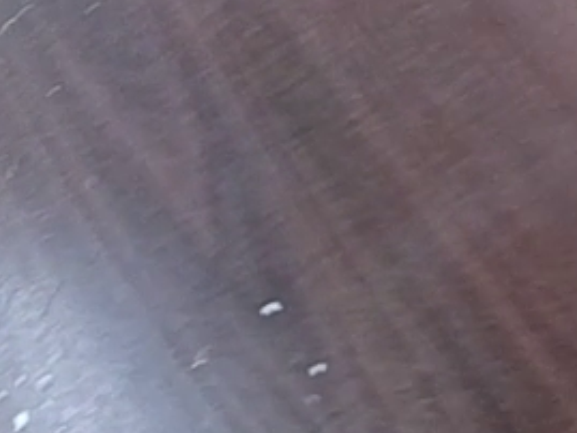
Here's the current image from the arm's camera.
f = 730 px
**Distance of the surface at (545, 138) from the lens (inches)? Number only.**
7.5

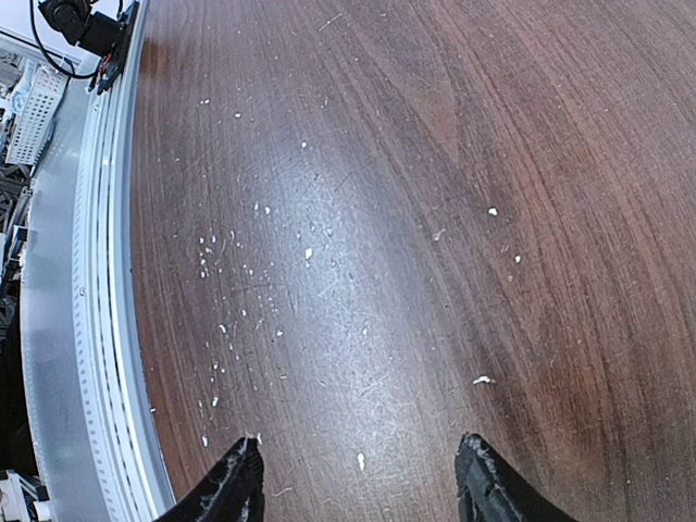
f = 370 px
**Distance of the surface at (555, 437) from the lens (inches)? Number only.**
4.5

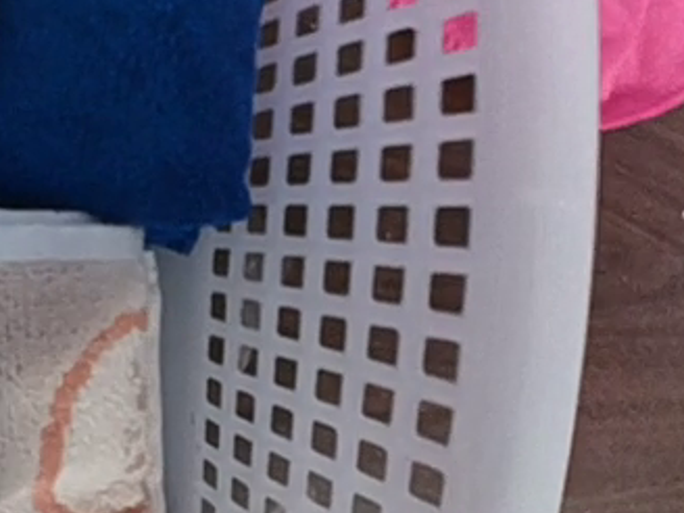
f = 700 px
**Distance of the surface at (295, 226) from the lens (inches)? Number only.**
5.6

